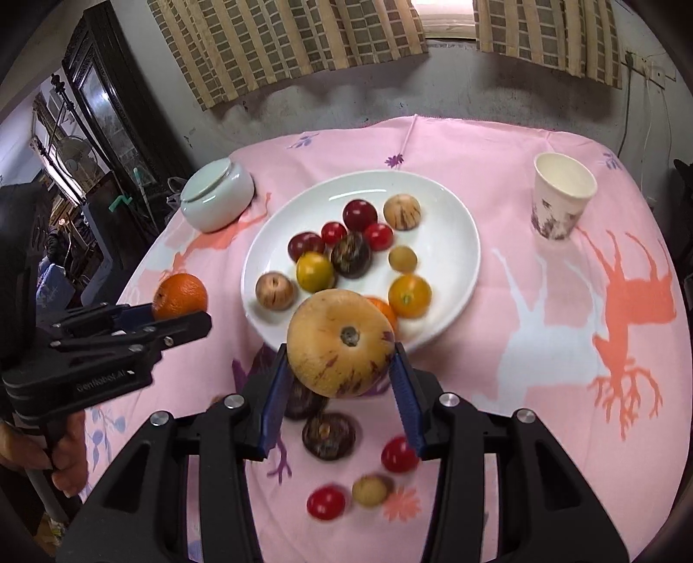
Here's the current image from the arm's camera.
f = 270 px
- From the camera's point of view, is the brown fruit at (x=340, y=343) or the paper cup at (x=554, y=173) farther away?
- The paper cup lies farther out.
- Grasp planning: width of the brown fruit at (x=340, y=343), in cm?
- The brown fruit at (x=340, y=343): about 4.6 centimeters.
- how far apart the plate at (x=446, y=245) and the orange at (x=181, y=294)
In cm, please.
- About 24.7 centimeters, straight-line.
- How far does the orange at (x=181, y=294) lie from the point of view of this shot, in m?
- Approximately 0.153 meters.
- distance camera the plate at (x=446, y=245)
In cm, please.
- The plate at (x=446, y=245) sits about 26.4 centimeters away.
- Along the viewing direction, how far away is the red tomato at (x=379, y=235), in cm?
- It's about 27.2 centimeters away.
